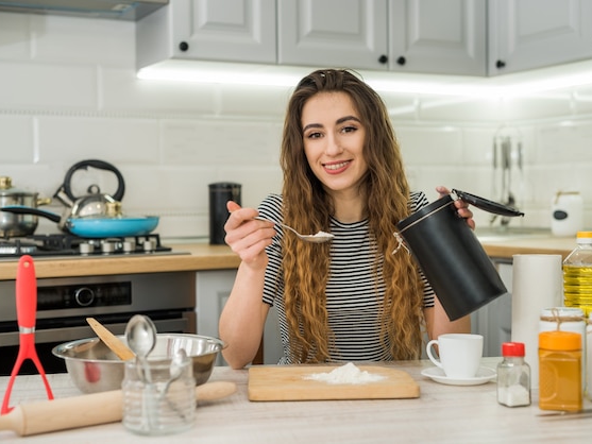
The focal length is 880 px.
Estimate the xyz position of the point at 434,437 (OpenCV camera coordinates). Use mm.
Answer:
(178, 277, 1136)

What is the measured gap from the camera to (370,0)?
124 inches

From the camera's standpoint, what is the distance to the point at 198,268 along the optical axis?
8.73ft

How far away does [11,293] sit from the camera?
2.43 metres

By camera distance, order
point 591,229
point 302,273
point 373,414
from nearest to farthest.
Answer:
point 373,414 → point 302,273 → point 591,229

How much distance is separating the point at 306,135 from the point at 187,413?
1.07 meters

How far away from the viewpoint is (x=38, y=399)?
135 cm

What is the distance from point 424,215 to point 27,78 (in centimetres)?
206

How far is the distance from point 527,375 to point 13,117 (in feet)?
7.27

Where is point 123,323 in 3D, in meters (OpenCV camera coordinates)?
(-0.50, 0.30, 2.58)

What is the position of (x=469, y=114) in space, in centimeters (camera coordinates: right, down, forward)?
(74, -46, 378)

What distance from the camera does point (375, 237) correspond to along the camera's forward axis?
2134mm

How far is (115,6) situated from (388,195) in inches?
52.8

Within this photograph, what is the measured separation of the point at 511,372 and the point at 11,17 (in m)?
2.31

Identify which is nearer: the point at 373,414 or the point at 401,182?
the point at 373,414

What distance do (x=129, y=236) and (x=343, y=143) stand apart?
993mm

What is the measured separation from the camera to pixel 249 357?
1871 mm

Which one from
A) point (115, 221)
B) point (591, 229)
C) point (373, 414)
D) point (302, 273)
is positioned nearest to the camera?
point (373, 414)

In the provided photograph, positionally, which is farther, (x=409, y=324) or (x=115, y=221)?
(x=115, y=221)

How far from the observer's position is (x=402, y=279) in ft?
6.74

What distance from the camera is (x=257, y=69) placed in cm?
313

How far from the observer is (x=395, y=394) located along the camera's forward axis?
1.34 m

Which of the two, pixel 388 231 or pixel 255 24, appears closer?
pixel 388 231
